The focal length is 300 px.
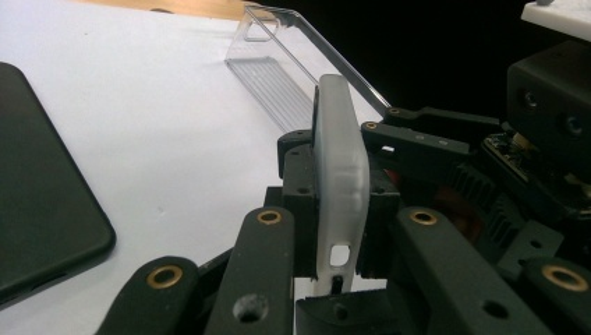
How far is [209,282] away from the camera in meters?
0.07

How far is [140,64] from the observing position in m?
0.30

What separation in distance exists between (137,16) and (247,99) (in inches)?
6.20

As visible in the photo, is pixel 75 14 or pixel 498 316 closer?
pixel 498 316

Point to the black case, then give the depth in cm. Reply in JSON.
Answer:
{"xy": [42, 203], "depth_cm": 17.4}

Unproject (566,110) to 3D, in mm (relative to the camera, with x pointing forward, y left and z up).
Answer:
(104, -94, 20)

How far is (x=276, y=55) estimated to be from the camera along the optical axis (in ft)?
1.41

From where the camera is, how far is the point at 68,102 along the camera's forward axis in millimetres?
234

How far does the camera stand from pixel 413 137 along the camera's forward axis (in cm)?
14.0

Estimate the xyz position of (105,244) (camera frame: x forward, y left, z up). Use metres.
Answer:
(0.179, 0.113, -0.046)

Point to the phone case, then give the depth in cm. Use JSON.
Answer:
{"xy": [342, 182], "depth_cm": 7.5}

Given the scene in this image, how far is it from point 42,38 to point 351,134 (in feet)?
1.01

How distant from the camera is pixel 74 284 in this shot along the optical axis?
0.548 feet

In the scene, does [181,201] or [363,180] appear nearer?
[363,180]

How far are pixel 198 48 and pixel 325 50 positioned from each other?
0.540 ft

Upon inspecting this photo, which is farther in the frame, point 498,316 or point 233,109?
point 233,109

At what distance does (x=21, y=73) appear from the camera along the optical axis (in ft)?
0.72

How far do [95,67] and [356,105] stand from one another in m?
0.35

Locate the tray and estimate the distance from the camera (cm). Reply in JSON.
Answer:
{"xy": [279, 77], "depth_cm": 41.4}

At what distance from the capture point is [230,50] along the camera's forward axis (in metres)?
0.37
